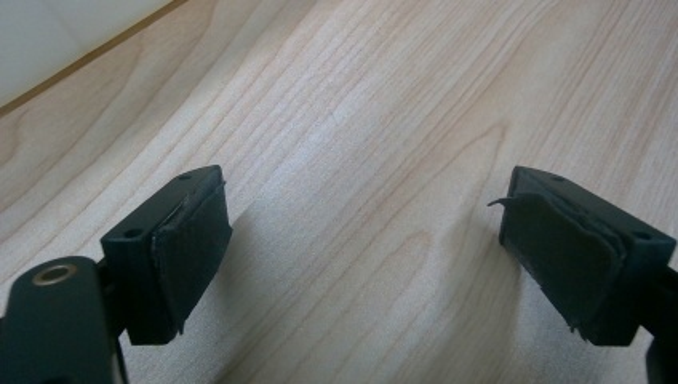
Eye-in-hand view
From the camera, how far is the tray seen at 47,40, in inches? Maybe 4.5 inches.
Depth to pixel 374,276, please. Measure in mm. Depth: 97 millimetres.
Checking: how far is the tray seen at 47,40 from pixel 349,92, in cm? They're about 10.2 centimetres apart.
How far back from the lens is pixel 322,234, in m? It's roughly 0.102 metres from the lens.
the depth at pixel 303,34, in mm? Its depth is about 135 millimetres.
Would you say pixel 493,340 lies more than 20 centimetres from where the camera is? No
